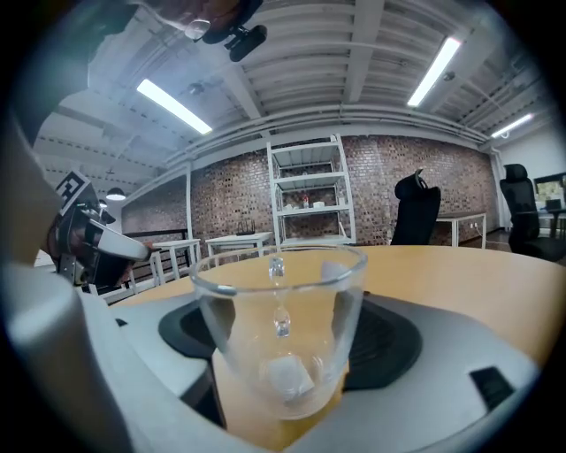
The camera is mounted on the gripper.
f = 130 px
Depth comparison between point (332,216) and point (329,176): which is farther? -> point (332,216)
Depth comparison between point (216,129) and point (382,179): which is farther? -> point (216,129)
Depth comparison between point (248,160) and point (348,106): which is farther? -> point (248,160)
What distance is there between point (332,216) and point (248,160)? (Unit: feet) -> approx. 6.4 ft
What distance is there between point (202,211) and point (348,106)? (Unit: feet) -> approx. 11.2 ft
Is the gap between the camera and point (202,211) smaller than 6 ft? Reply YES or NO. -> NO
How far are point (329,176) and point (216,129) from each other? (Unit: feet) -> approx. 8.4 ft
